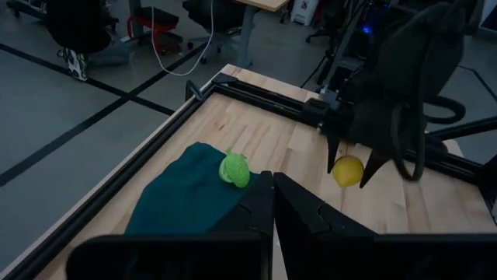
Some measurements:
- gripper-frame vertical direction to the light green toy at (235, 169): down
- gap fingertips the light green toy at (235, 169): 37cm
